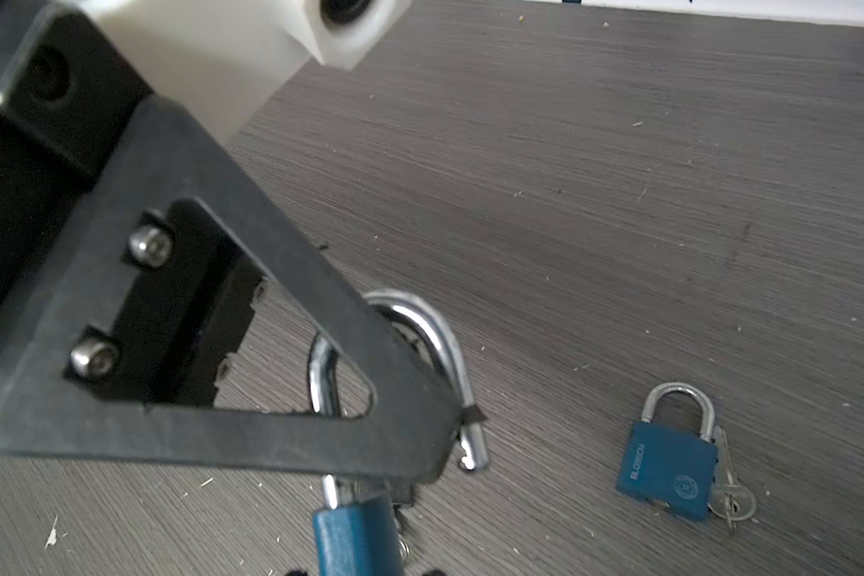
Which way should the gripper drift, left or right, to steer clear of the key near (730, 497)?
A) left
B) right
A
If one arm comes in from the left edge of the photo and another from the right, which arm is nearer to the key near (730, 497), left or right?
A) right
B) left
A
